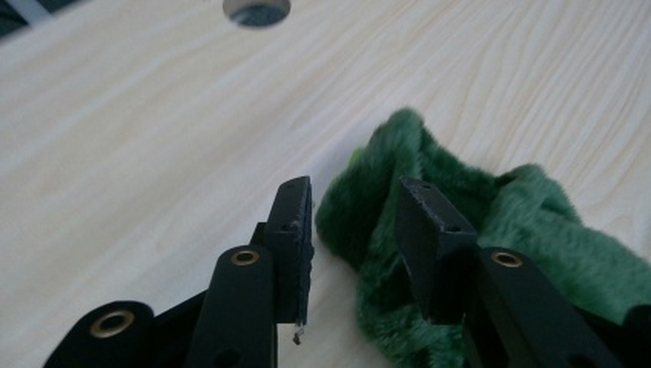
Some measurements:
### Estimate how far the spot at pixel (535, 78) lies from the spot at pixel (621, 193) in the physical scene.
Around 94 mm, point to point.

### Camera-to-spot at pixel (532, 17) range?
It's roughly 263 mm from the lens.

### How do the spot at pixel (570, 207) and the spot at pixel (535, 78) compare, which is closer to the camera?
The spot at pixel (570, 207), I think.

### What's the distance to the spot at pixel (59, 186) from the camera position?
That's 182 mm.

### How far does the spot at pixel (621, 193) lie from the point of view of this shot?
Depth: 203 mm.

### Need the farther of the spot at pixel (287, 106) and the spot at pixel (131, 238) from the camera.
It's the spot at pixel (287, 106).

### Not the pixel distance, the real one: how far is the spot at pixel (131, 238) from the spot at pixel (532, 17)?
They're about 323 mm apart.

